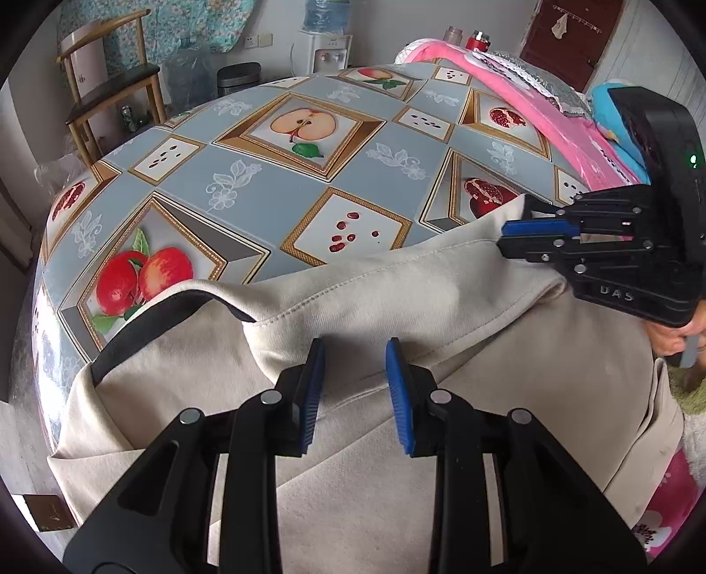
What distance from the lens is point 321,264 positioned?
164 millimetres

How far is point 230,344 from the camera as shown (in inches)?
4.82

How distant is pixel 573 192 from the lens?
24.2cm

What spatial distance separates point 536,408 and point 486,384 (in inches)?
1.77

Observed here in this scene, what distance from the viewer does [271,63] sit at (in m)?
1.21

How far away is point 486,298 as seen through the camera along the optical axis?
134 millimetres

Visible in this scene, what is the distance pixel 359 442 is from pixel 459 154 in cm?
28.0

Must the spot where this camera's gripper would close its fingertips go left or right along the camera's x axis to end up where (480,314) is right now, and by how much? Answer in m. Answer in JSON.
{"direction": "right", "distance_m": 0.065}

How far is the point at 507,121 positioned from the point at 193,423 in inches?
17.70

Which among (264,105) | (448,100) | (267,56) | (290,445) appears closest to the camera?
(290,445)

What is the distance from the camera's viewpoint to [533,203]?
0.19 metres

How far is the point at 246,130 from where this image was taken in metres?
0.23

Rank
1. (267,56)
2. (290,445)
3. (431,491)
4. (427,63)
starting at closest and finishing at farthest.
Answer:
1. (290,445)
2. (431,491)
3. (427,63)
4. (267,56)

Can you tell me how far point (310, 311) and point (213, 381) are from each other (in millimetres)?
62

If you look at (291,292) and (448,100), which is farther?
(448,100)

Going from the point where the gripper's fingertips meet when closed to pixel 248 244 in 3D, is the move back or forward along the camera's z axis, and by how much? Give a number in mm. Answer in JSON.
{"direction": "forward", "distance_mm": 34}

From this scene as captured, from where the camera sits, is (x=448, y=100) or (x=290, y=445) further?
(x=448, y=100)

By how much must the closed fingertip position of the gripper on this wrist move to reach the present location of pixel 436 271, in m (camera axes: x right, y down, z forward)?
(0.041, -0.039, 0.001)

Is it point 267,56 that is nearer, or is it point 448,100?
point 448,100

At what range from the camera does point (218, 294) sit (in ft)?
0.35

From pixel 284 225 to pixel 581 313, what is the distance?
0.22 m

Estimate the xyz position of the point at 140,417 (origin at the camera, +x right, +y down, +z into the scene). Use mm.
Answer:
(-109, 70, 93)

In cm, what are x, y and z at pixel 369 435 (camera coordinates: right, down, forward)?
(0.6, 6.8, 10.5)

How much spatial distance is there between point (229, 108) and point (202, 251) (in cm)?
21.4

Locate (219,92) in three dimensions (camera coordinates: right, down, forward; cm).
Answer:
(-69.7, -96.9, 101.8)

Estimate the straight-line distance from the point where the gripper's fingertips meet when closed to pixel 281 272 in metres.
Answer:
0.07

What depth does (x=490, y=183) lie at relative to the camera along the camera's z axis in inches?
9.38
